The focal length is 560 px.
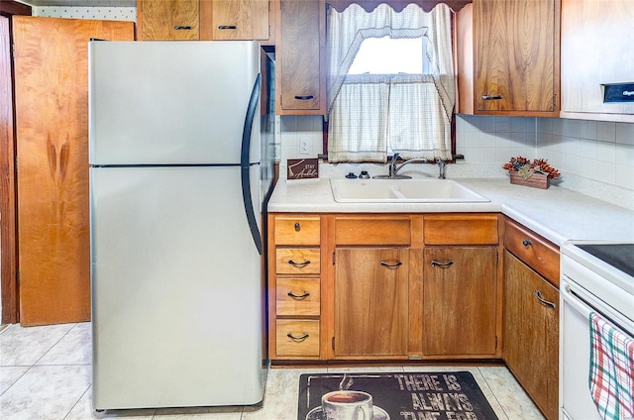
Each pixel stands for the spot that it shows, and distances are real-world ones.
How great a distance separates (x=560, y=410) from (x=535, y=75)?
161 centimetres

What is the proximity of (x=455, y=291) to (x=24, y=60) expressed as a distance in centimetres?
274

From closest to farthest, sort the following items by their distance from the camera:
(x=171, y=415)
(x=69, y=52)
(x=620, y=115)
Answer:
(x=620, y=115) < (x=171, y=415) < (x=69, y=52)

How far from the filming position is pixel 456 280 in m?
2.69

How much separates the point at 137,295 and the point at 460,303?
1.50m

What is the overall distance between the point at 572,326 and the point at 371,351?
1067mm

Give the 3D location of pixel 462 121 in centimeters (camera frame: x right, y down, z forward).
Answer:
(89, -54, 341)

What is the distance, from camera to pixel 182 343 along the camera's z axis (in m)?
2.36

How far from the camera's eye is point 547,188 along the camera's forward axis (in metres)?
3.01

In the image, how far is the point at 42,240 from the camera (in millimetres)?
3355

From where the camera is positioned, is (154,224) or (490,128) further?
(490,128)

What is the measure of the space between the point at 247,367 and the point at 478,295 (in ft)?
3.80

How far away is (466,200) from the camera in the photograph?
2678 mm

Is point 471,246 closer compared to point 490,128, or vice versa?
point 471,246

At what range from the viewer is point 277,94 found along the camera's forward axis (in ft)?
9.77

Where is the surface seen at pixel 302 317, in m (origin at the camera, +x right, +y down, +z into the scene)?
(-0.07, 0.53, 2.72)

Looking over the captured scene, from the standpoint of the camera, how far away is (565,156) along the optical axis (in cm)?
307

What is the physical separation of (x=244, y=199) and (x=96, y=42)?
0.85m

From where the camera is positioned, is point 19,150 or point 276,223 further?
point 19,150

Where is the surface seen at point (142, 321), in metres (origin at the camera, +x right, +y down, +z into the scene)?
(-0.73, 0.47, 2.34)

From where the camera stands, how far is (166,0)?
9.56 ft

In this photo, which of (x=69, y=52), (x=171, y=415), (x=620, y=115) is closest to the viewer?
(x=620, y=115)

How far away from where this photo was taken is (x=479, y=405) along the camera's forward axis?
2.42 m
